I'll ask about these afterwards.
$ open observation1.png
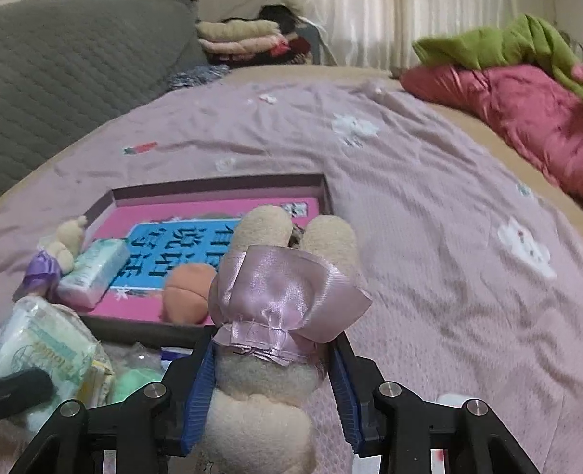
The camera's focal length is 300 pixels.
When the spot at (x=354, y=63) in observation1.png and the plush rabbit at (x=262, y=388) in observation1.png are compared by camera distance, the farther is the spot at (x=354, y=63) in observation1.png.
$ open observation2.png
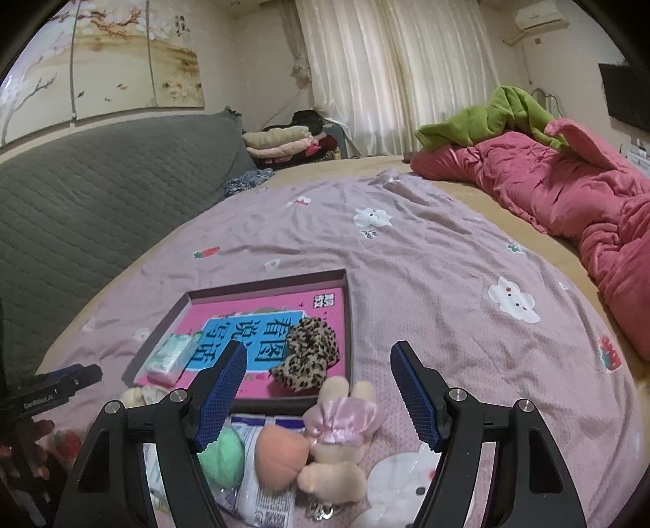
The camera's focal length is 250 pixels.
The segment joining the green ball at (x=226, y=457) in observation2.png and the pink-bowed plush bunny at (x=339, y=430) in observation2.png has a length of 9.7 cm.
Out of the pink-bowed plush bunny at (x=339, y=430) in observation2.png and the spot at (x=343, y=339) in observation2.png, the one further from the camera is the spot at (x=343, y=339) in observation2.png.
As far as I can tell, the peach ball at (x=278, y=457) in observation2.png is 13.8 cm from the camera.
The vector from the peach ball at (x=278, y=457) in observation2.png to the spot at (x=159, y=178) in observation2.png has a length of 112.8 cm.
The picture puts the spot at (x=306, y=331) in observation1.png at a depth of 9.3 cm.
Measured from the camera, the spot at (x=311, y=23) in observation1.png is 213.4 cm away.
